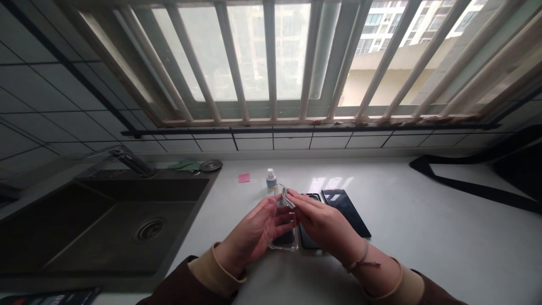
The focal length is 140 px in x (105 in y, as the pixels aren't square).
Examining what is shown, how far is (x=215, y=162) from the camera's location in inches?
21.67

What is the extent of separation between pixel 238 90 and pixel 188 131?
26.7cm

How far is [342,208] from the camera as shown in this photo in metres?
0.379

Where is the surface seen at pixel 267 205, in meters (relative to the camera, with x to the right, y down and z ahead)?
(-0.014, 0.136, 0.266)

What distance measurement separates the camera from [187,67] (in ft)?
11.966

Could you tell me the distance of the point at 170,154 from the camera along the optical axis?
0.592 metres

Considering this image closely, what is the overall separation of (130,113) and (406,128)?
941mm

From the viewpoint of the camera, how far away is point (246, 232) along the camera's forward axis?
0.231 metres

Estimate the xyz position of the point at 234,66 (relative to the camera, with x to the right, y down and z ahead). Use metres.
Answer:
(-0.107, -0.307, 0.359)

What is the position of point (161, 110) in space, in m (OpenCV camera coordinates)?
(-0.399, -0.199, 0.477)

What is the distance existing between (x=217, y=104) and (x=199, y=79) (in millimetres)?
93

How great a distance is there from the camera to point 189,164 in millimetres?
531

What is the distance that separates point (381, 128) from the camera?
1.615 feet

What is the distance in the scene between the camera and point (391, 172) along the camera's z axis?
51.5 centimetres

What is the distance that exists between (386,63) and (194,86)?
5932 mm

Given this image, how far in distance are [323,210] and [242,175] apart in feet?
1.076

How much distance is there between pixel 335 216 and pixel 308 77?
0.456 m

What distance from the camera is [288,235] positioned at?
28.2cm
